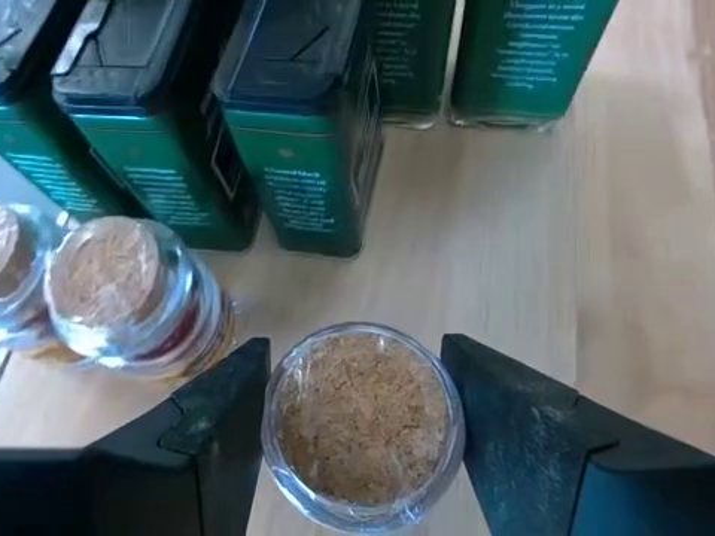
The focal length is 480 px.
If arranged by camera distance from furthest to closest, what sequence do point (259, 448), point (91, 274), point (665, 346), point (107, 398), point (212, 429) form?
point (665, 346), point (107, 398), point (91, 274), point (259, 448), point (212, 429)

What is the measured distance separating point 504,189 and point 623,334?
0.264 feet

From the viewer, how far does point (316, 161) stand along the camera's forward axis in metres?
0.123

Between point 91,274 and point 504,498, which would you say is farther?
point 91,274

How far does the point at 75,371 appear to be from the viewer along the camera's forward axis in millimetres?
163

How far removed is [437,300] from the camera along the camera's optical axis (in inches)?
6.58

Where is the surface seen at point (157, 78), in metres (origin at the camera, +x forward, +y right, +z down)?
(0.108, -0.047, -0.044)

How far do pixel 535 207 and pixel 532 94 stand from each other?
0.131ft

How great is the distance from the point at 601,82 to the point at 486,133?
0.107 meters

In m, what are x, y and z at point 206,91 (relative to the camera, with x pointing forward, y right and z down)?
(0.123, -0.040, -0.046)

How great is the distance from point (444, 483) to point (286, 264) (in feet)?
0.355

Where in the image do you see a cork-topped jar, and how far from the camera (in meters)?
(355,414), 0.084 meters

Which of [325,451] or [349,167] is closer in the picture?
[325,451]

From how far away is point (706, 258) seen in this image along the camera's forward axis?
0.708 ft

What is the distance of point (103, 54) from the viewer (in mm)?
112

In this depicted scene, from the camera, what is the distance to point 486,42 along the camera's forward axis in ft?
0.523

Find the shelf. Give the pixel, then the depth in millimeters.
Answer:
(609, 298), 211 millimeters

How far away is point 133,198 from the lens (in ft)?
0.533

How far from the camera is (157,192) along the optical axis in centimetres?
14.2
